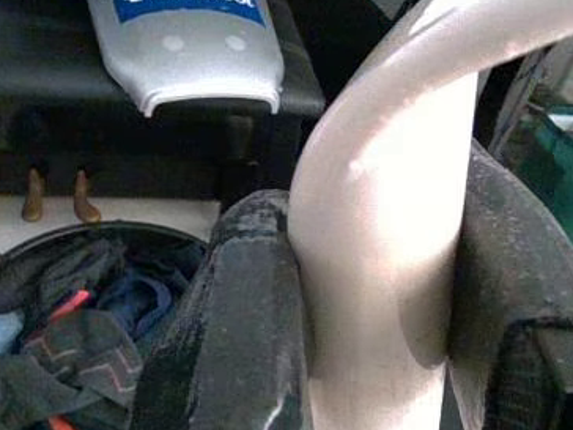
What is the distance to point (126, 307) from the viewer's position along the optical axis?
629 millimetres

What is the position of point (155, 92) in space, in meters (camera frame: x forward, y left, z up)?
(0.562, 0.116, 0.109)

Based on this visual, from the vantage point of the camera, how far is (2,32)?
59.9 cm

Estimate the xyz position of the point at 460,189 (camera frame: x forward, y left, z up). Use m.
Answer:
(0.070, -0.019, 0.003)

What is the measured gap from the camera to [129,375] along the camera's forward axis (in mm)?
573

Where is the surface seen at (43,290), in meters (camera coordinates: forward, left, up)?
(0.620, 0.236, -0.073)

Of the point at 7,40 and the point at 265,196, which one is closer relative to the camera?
the point at 265,196

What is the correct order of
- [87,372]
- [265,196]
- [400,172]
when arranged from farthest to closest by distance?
1. [87,372]
2. [265,196]
3. [400,172]

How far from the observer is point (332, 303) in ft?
0.249

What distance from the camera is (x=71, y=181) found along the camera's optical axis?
105.1 cm

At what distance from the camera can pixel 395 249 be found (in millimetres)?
69

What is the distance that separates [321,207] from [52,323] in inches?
23.11

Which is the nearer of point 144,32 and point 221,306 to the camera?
point 221,306

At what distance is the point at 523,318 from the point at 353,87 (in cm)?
2.8

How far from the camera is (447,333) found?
0.274ft

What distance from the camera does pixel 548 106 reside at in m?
1.129

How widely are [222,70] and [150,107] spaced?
0.250ft

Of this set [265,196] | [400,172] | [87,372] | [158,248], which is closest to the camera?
[400,172]

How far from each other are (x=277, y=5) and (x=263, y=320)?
2.378 ft

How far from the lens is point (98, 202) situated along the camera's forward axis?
1.076 metres

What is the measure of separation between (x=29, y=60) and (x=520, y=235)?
1.950 ft

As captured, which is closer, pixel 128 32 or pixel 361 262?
pixel 361 262
